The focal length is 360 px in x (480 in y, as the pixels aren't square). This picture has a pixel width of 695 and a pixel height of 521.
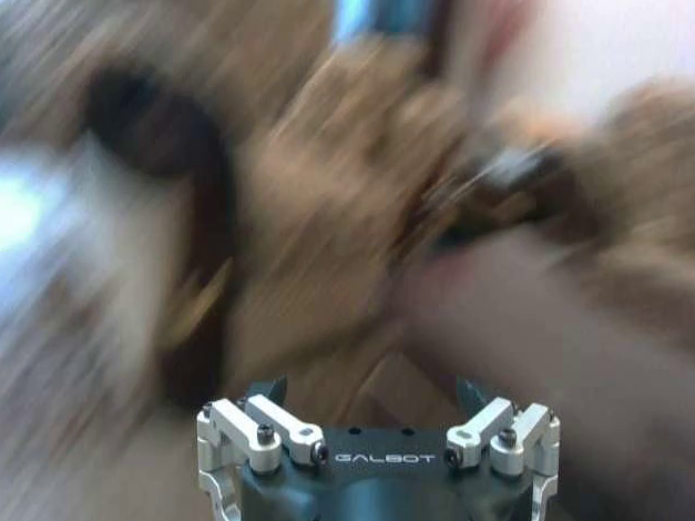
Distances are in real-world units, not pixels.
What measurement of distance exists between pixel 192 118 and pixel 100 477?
52.7 centimetres

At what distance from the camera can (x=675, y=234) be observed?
4.702ft

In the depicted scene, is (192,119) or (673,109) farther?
(673,109)

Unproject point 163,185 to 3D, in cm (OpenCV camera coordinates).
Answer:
(-34.0, -10.4, 67.2)

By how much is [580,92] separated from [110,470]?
2.366 metres

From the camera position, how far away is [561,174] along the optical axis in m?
1.331

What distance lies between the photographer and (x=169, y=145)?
657 millimetres

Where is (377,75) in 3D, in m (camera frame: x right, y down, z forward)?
(0.101, -0.465, 1.211)

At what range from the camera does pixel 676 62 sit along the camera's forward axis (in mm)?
1676

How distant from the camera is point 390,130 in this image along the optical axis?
1202 millimetres

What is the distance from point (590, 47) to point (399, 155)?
148.4cm

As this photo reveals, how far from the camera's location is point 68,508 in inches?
25.42

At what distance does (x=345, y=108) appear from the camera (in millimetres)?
1197

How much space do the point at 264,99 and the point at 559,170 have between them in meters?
1.118

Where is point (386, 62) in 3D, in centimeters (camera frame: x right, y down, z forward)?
(13.2, -50.5, 122.4)

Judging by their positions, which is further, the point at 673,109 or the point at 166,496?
the point at 673,109

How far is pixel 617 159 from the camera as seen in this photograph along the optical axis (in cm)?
135.7

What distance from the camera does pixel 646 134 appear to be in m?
1.519

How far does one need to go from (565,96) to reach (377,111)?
1423 millimetres

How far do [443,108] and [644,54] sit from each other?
4.431ft
